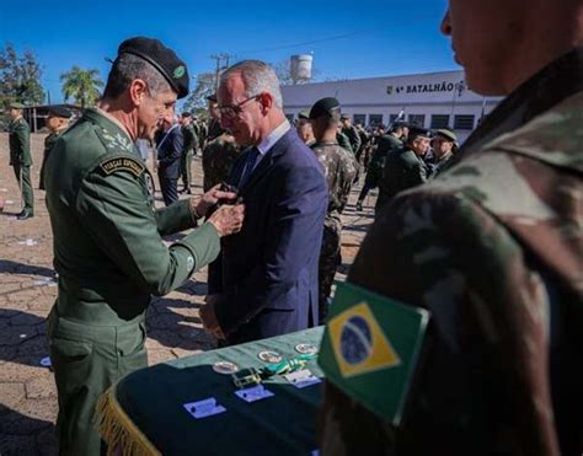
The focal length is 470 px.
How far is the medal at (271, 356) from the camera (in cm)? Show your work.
Edge pixels: (257, 356), (281, 356)
Actual span ≈ 7.7 cm
Apparent span = 281 - 257 = 24 px
Depth = focal length × actual span / apparent span = 470 × 7.7 / 24 = 150.8 cm
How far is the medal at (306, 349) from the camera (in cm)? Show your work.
Edge pixels: (294, 348), (317, 349)
Actual span ≈ 7.8 cm
Apparent span = √((317 - 294)² + (349 - 348)²) = 23 px
Depth = focal length × actual span / apparent span = 470 × 7.8 / 23 = 159.4 cm
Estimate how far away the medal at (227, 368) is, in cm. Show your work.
Edge pixels: (212, 366), (238, 369)
Actual span ≈ 8.0 cm
Apparent span = √((238 - 212)² + (369 - 366)²) = 26 px
Depth = focal length × actual span / apparent span = 470 × 8.0 / 26 = 144.6 cm
